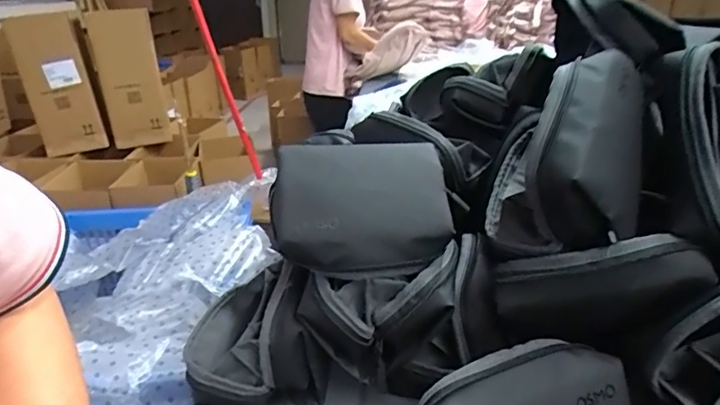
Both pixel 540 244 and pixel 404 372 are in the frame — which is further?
pixel 404 372

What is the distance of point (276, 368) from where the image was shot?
477mm

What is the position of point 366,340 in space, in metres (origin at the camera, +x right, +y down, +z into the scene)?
(0.005, 0.124, 0.451)

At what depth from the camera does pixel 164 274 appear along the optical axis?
145.9 centimetres

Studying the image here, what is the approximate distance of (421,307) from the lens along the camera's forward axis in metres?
0.438

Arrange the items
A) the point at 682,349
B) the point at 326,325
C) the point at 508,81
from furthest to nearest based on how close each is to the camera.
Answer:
1. the point at 508,81
2. the point at 326,325
3. the point at 682,349

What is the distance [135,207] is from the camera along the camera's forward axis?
2.090 m

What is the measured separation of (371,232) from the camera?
0.447m

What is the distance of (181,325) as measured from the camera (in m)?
1.293

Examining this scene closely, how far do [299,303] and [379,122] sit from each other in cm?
31.2

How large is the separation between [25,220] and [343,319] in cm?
26.1

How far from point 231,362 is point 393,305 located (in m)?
0.168

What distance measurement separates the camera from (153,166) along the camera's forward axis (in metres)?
2.507

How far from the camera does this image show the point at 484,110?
0.689m

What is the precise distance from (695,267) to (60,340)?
1.379 feet

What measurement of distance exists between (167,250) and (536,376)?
1.461m

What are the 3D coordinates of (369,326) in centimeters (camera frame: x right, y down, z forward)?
(0.8, 11.0, 44.9)

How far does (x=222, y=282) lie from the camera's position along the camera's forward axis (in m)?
1.282

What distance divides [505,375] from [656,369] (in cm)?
10.6

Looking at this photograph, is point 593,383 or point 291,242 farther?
point 291,242

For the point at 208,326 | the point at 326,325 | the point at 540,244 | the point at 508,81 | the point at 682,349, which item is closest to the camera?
the point at 682,349

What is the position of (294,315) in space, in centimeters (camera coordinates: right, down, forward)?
(-6.0, 10.4, 46.3)

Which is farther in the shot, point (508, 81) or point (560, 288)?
point (508, 81)
